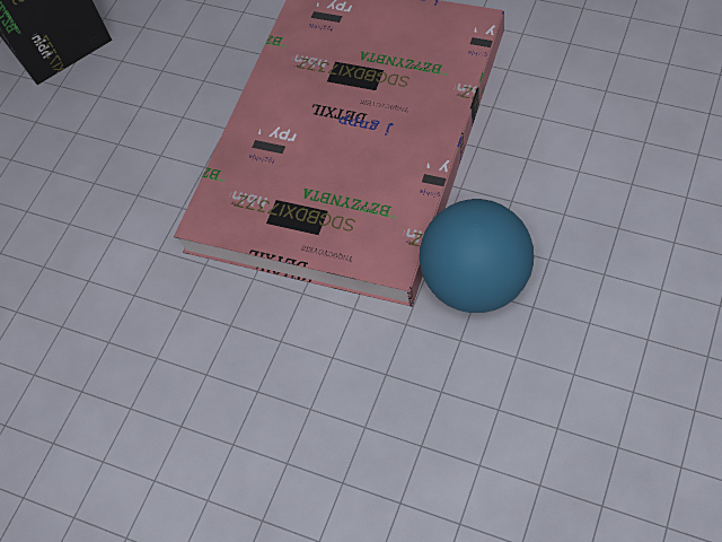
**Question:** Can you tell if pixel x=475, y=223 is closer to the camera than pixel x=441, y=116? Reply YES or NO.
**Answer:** YES.

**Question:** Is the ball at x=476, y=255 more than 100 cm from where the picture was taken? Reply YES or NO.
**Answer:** NO.

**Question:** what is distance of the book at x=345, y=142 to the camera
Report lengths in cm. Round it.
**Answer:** 66

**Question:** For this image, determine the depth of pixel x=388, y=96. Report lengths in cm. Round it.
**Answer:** 68

